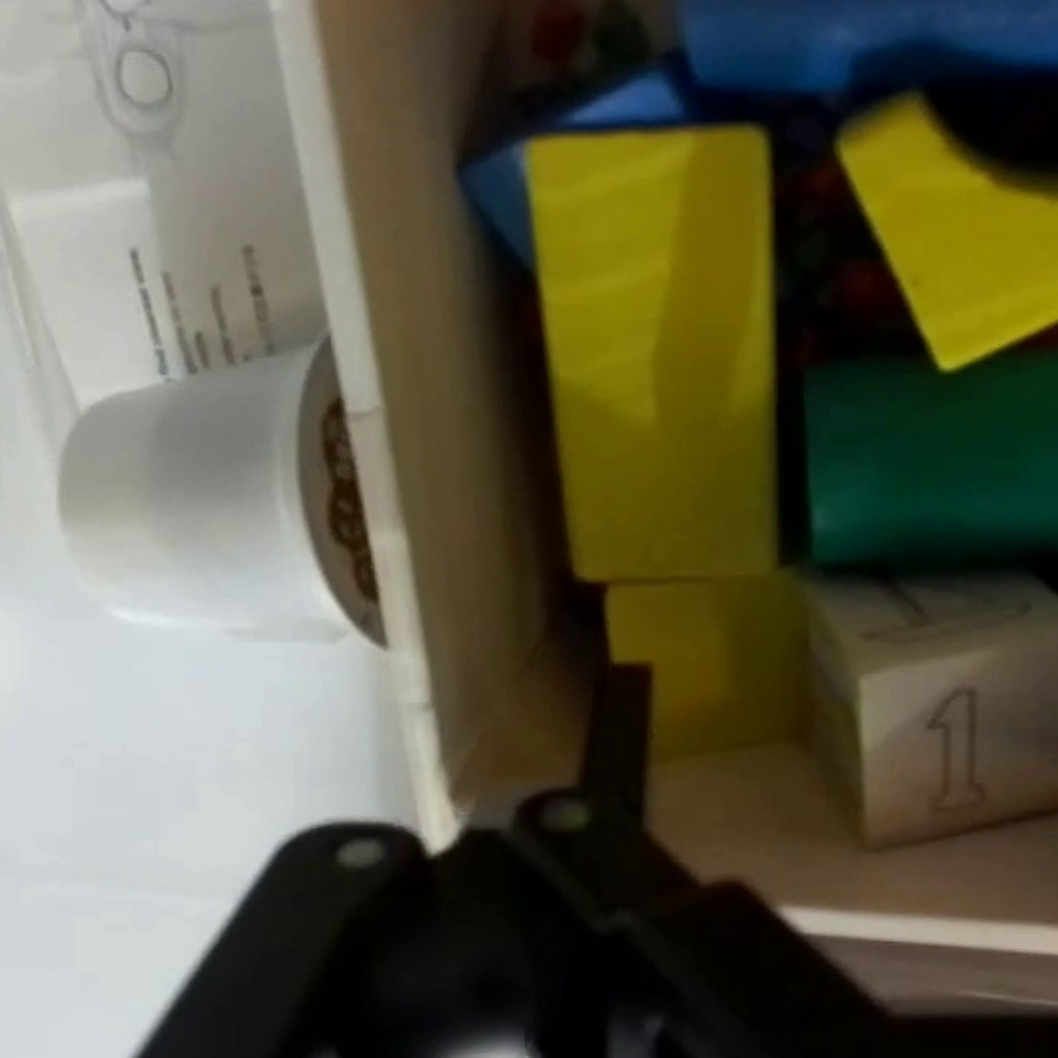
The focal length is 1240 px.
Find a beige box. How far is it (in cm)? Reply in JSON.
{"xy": [432, 338], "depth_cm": 15.4}
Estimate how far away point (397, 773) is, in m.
0.25
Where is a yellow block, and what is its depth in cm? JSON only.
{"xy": [658, 338], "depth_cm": 15.6}
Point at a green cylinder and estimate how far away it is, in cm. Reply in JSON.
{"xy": [1057, 446], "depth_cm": 15.3}
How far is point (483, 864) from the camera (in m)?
0.12
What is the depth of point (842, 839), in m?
0.17
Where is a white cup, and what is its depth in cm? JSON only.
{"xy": [196, 498], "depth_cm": 17.3}
